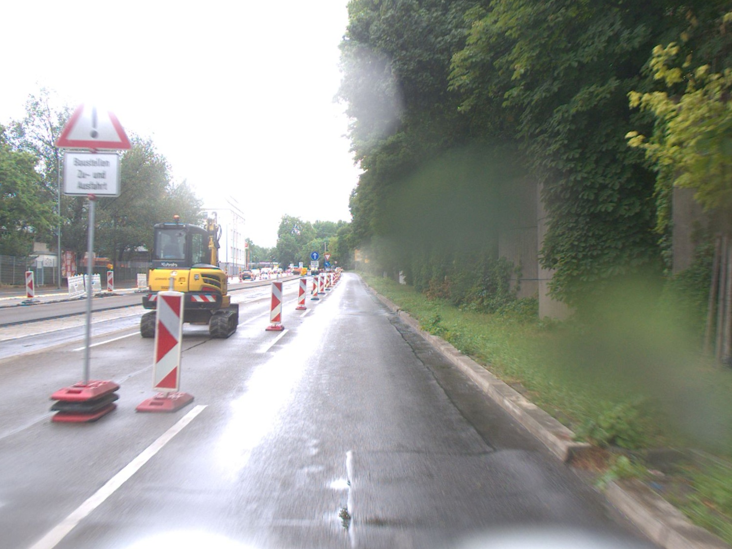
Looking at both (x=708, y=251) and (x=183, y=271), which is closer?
(x=708, y=251)

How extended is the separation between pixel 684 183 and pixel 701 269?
2.60m

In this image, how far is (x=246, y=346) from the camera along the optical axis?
635 inches

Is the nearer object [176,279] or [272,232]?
[176,279]

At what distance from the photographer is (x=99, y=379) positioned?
36.6 ft

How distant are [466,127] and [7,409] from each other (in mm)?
20674

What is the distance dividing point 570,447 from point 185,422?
12.6ft

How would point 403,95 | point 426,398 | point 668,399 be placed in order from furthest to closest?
point 403,95 → point 426,398 → point 668,399

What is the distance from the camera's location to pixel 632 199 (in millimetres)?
16004

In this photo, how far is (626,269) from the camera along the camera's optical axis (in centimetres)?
1608

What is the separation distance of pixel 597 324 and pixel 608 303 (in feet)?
2.27

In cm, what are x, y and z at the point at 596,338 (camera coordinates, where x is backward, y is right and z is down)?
(-1468, 426, 113)

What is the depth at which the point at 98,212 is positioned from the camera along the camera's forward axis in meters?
77.2

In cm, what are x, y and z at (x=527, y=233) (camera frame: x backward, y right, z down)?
(-2414, 491, -119)

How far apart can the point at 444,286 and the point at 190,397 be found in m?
27.3

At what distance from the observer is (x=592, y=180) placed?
16.1 metres

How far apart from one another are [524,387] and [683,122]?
517 cm

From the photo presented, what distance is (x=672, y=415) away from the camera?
6.99 m

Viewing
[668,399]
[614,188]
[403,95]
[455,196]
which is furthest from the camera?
[455,196]

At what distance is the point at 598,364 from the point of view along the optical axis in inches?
421

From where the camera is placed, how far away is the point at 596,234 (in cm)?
1655

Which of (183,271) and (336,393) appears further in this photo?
(183,271)

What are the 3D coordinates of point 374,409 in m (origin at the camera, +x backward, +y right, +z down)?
(-8.95, 0.10, 1.45)
